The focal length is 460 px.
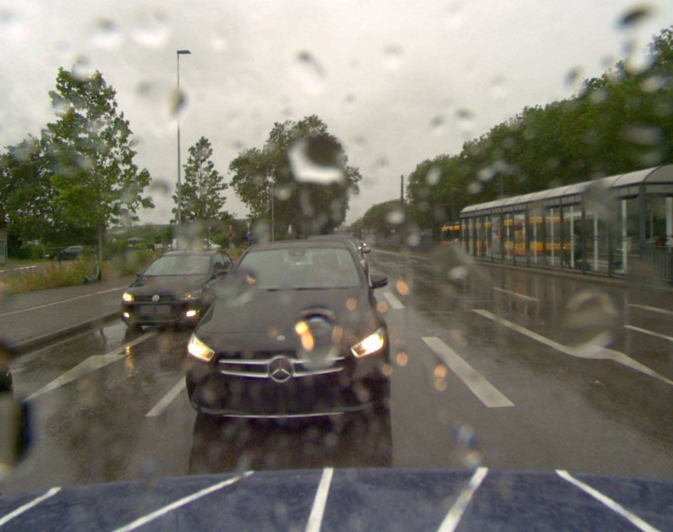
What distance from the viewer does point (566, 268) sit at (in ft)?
54.6

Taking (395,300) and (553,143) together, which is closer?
(395,300)

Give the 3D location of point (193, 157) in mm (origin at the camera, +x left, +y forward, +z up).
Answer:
(9433, 29444, 7115)

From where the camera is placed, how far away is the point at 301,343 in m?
3.64

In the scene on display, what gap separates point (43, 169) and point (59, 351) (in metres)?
59.2

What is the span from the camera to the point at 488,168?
6375 centimetres

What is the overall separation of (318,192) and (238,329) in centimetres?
5460

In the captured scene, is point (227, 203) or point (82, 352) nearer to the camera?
point (82, 352)

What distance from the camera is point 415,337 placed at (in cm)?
763

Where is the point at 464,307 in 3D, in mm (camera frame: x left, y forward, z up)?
(-2914, 10557, -927)

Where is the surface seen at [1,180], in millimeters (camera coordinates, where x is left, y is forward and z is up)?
(41555, 55268, 10646)

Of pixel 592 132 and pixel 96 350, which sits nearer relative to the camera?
pixel 96 350

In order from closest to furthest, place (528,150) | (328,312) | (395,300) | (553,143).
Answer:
(328,312)
(395,300)
(553,143)
(528,150)

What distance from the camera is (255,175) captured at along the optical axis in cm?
5870

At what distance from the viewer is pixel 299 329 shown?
377cm

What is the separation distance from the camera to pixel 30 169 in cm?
5446

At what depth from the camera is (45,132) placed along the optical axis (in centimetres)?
1761

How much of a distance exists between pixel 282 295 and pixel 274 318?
1750 millimetres

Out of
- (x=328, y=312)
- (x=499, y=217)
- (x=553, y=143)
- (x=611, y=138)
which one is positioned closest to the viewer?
(x=328, y=312)

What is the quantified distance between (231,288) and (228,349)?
4.65 feet

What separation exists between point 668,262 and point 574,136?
34270 millimetres

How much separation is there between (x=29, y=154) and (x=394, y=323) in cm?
6253

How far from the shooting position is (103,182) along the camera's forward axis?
17398 millimetres
